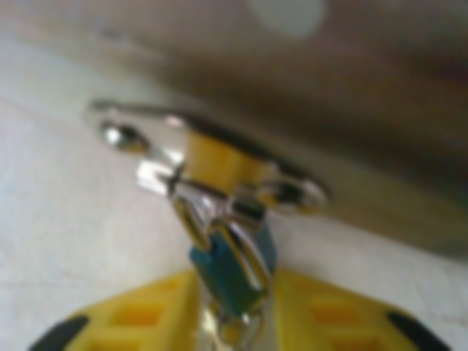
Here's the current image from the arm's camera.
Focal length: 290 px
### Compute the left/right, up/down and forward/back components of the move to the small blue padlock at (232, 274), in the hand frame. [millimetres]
1 millimeter to the left, then 9 millimeters up, then 5 millimeters back

